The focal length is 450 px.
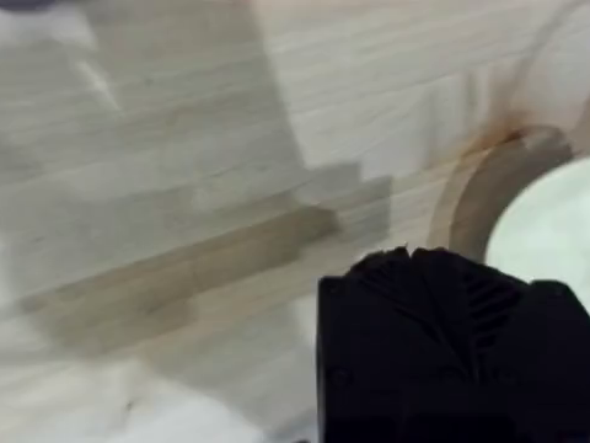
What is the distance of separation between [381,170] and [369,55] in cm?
5.7

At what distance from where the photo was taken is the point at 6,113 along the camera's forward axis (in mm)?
147

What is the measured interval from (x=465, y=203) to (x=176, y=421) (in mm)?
202

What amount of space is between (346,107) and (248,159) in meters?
0.05

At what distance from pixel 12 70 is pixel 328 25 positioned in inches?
4.43

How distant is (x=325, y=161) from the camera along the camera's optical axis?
208 mm

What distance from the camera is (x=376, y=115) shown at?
20.9 centimetres

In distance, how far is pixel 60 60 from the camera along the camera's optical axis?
14.7 centimetres

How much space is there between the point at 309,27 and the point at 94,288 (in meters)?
0.14

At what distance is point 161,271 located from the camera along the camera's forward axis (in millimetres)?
197

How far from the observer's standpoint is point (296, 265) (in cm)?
22.8

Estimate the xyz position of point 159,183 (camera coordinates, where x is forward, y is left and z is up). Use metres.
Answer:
(0.179, 0.054, 0.015)

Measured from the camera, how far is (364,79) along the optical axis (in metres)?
0.20

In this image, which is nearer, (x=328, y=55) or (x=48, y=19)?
(x=48, y=19)

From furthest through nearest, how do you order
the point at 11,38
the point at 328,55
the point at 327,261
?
the point at 327,261 → the point at 328,55 → the point at 11,38

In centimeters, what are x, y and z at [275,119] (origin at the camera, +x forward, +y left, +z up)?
(18.8, 0.8, 4.2)

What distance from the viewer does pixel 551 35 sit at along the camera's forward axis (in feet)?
0.77

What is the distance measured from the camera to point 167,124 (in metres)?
0.17

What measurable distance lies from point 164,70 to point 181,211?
0.06 metres

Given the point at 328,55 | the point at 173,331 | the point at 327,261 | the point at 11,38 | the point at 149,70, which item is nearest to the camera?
the point at 11,38

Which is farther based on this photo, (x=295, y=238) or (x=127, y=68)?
(x=295, y=238)

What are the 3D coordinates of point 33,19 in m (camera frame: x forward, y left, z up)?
(0.139, 0.079, 0.061)

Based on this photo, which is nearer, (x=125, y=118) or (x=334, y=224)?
(x=125, y=118)
